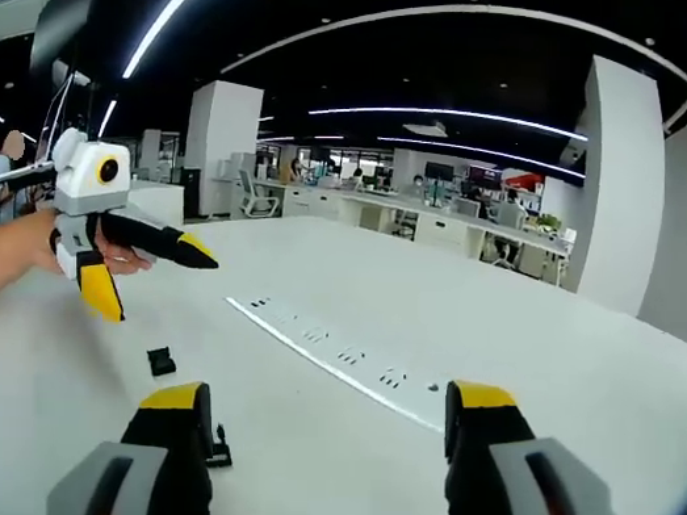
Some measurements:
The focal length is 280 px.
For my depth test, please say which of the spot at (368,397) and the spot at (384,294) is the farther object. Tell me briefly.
It would be the spot at (384,294).

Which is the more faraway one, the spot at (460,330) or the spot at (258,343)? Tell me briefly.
The farther one is the spot at (460,330).

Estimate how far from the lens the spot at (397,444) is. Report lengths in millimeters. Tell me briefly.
I'd estimate 140 millimetres.

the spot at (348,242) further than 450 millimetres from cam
yep

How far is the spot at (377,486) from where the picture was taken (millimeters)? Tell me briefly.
About 109 millimetres from the camera.

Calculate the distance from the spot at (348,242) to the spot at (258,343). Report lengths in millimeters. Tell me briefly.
I get 452 millimetres.

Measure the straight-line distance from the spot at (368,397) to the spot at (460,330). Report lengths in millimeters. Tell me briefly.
I'd say 165 millimetres.

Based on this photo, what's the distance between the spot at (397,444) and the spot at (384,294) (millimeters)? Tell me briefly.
Somewhere around 243 millimetres.

